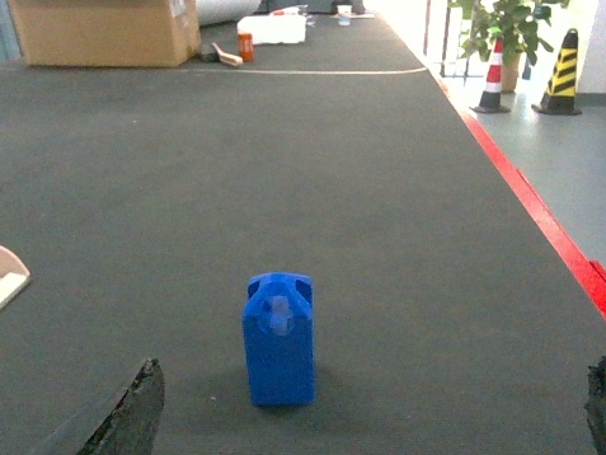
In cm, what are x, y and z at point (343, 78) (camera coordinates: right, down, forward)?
(10.8, -39.2, 133.6)

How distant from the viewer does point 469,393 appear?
1.213 feet

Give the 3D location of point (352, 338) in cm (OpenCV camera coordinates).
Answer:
(4.2, 9.4, 42.8)

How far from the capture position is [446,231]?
0.606m

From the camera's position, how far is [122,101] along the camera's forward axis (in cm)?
115.5

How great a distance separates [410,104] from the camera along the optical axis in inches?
43.58

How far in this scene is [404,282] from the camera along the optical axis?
50.7 cm

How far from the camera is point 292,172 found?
78.3 cm

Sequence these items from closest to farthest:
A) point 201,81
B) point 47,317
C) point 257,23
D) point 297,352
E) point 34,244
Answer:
point 297,352, point 47,317, point 34,244, point 201,81, point 257,23

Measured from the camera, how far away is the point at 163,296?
495 millimetres

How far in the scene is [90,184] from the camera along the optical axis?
2.452 feet

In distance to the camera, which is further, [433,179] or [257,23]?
[257,23]

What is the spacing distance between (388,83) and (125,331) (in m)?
1.022

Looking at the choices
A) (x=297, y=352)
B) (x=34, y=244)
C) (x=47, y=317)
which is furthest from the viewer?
(x=34, y=244)

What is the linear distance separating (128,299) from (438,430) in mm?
309

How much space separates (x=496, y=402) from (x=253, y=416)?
0.576ft

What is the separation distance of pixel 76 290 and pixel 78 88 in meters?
0.931

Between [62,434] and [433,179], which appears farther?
[433,179]

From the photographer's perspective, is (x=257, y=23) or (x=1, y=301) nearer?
(x=1, y=301)

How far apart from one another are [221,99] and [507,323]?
882 millimetres

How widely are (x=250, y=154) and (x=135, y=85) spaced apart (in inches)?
23.82

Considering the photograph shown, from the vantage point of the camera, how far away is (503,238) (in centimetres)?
59.0

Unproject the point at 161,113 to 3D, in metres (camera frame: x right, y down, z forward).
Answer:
(-0.291, -0.235, 1.067)
